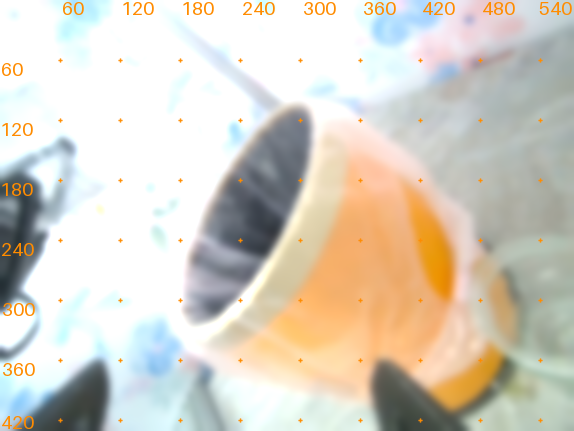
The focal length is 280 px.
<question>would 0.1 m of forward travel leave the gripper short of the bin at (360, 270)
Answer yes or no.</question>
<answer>No.</answer>
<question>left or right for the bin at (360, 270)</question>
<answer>Right.</answer>
